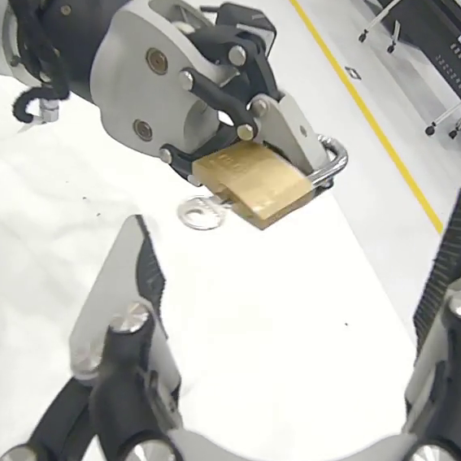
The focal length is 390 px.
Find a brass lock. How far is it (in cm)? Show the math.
Location: (259, 183)
Opposite edges: (231, 206), (276, 153)
Apparent size = sqrt((276 - 231)^2 + (206 - 153)^2) = 70 px
Actual size ≈ 3.3 cm
Depth = focal length * actual size / apparent size = 390 * 3.3 / 70 = 18.4 cm
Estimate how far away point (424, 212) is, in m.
2.263
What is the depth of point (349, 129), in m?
2.370
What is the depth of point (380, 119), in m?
2.668
